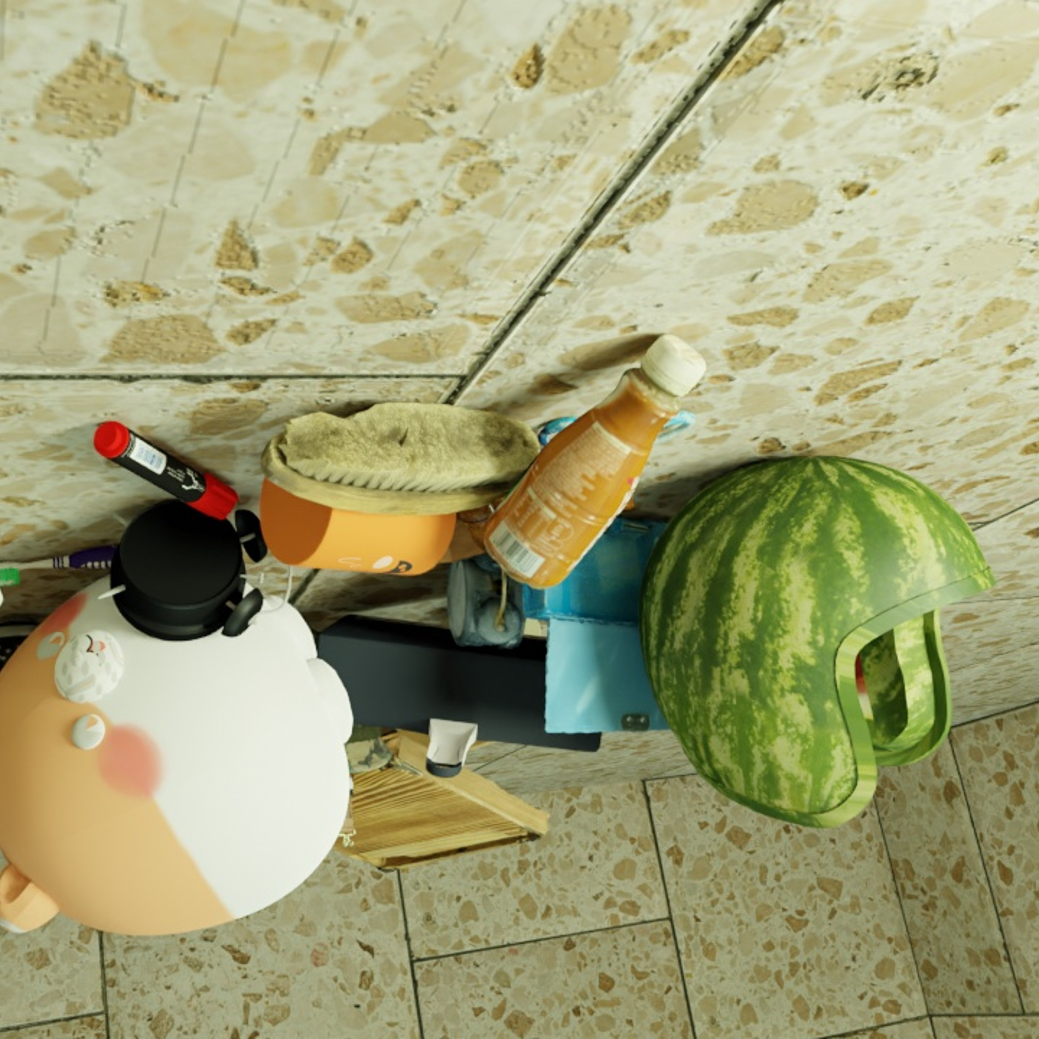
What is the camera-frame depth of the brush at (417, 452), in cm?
77.3
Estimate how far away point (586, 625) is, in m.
1.027
